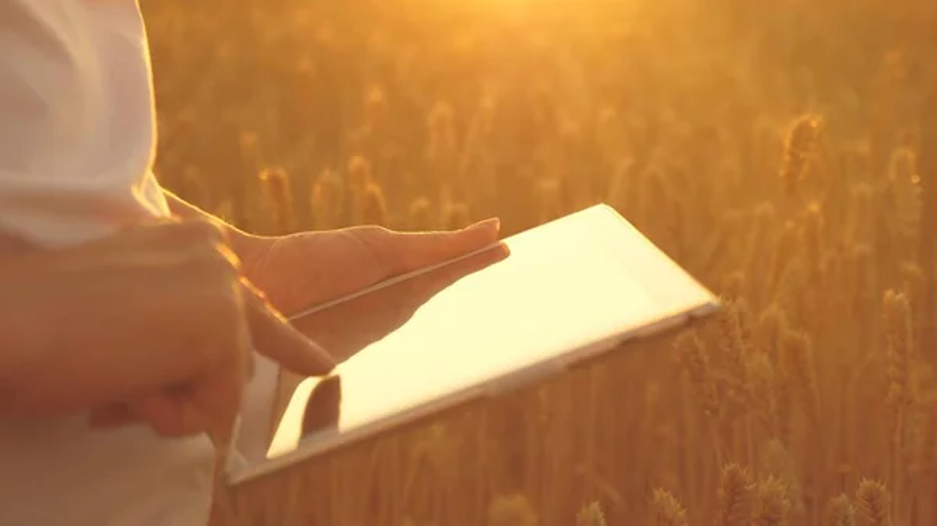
Input: How far does the tablet at x=477, y=331 lie from the point of view of this shot?
A. 50.6 cm
B. 387.5 cm
C. 196.6 cm
D. 99.8 cm
Output: D
Input: Measure how far the dry wheat grain head at x=798, y=150 and the tablet at x=477, y=331 are from each other.
A. 192.8 cm
B. 115.1 cm
C. 68.7 cm
D. 322.9 cm
Output: C
Input: Hey, which is nearer the camera, the dry wheat grain head at x=798, y=150 or pixel x=458, y=161?
A. pixel x=458, y=161
B. the dry wheat grain head at x=798, y=150
Output: B
